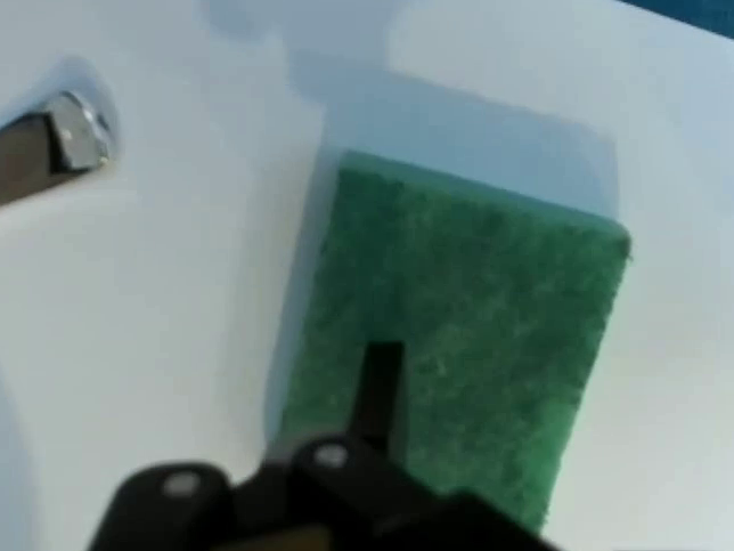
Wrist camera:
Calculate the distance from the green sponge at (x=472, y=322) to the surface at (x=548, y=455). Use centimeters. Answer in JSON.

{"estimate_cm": 3.4}

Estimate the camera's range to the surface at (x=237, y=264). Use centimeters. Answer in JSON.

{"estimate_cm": 19.0}

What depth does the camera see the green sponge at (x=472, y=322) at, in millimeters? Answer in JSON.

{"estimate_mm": 167}

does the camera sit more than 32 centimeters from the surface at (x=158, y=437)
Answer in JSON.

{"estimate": false}

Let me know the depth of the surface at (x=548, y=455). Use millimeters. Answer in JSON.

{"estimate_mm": 173}

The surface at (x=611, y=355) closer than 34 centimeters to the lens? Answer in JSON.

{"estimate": true}

